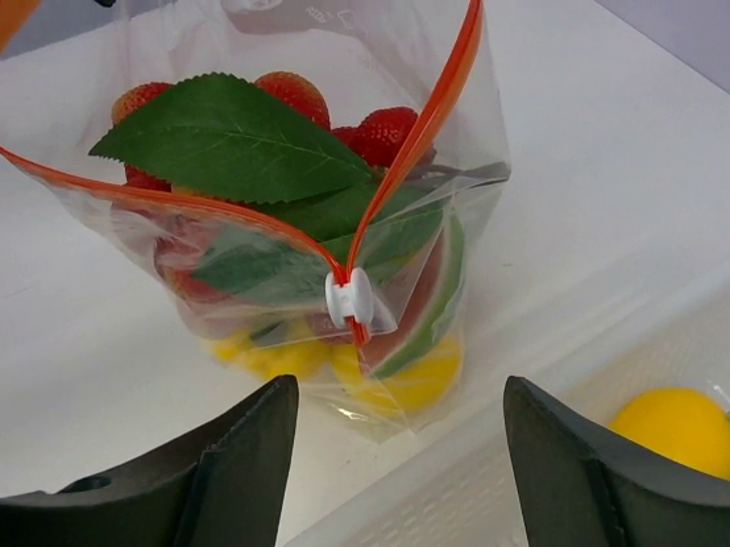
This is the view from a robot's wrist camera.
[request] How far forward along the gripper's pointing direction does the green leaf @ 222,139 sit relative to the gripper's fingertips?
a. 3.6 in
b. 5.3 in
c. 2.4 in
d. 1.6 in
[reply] c
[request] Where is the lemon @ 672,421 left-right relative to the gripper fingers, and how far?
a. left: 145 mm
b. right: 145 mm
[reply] b
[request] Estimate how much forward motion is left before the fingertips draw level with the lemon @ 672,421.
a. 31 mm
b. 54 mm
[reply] b
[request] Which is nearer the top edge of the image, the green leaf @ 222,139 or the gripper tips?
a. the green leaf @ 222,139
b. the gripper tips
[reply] a
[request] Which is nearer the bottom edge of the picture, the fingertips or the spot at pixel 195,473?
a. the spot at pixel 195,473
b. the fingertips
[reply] a
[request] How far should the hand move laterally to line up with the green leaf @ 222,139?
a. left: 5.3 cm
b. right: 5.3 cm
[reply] a
